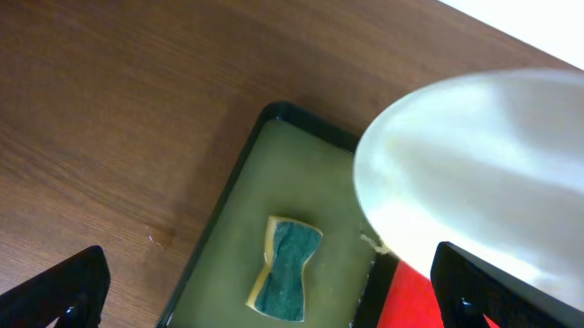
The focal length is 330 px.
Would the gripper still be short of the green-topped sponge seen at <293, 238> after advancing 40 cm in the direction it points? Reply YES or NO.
NO

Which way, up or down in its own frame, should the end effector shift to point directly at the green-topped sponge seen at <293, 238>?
down

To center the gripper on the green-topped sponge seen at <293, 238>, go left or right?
right

